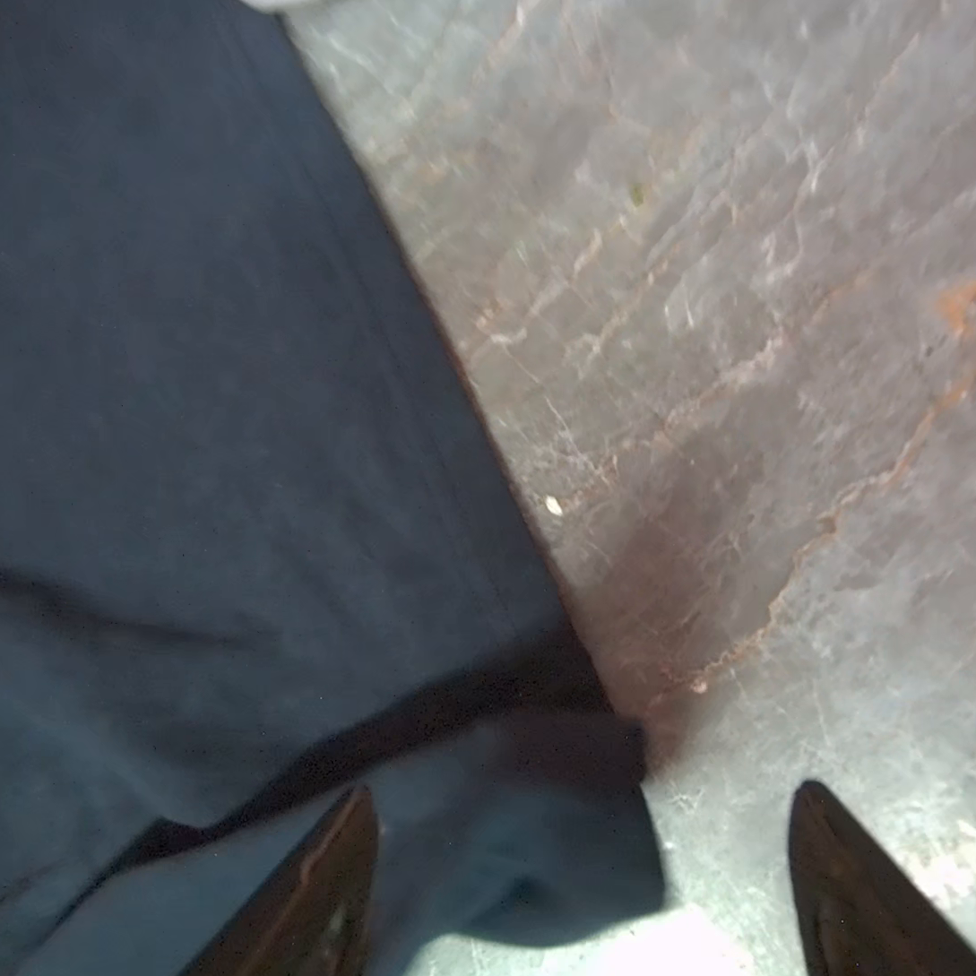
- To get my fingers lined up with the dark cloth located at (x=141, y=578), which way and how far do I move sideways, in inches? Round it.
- Left 6 inches.
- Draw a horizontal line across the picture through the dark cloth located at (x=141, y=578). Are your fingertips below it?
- Yes.
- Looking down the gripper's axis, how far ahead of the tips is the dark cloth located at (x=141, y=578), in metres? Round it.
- Approximately 0.11 metres.
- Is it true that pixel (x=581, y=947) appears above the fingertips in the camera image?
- No.
